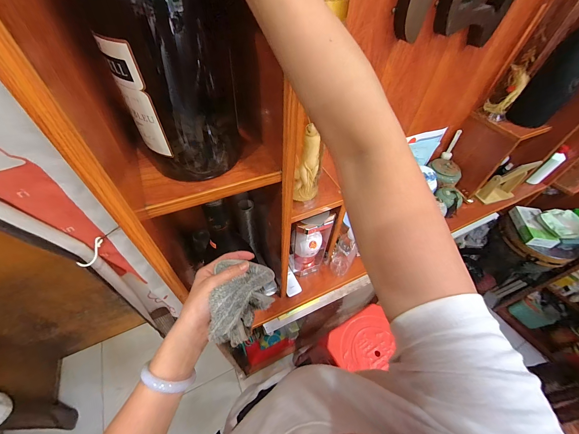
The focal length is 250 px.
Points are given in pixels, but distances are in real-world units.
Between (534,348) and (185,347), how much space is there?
187.9 cm

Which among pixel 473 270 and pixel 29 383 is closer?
pixel 29 383

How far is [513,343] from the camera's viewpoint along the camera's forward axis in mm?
1416

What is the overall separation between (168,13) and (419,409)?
1.290ft

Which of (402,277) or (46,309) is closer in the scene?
(402,277)

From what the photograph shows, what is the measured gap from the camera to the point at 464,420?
0.484 ft

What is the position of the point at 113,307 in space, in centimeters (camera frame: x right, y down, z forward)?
(-78.7, 40.5, 109.7)

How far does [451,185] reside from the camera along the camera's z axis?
0.998 metres

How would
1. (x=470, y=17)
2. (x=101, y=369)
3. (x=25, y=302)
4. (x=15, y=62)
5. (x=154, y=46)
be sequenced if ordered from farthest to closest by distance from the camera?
(x=101, y=369) > (x=25, y=302) > (x=470, y=17) > (x=154, y=46) > (x=15, y=62)

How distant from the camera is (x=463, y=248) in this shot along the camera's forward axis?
1373 millimetres

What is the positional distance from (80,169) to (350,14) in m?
0.560

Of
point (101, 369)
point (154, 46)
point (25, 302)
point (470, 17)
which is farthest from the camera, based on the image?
point (101, 369)

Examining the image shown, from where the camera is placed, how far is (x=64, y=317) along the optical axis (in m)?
1.031

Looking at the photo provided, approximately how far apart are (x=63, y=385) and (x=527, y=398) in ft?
5.722

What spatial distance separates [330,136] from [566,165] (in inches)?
52.27

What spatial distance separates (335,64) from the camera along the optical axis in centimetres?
18.5

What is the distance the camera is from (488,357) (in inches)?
6.16

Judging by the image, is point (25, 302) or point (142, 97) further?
point (25, 302)

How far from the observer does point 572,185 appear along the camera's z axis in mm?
1056

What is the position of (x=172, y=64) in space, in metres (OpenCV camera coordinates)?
(-0.129, -0.169, 0.271)

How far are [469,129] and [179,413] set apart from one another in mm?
1636

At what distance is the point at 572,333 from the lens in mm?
1199

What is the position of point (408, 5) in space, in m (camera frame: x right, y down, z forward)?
(0.243, -0.432, 0.502)
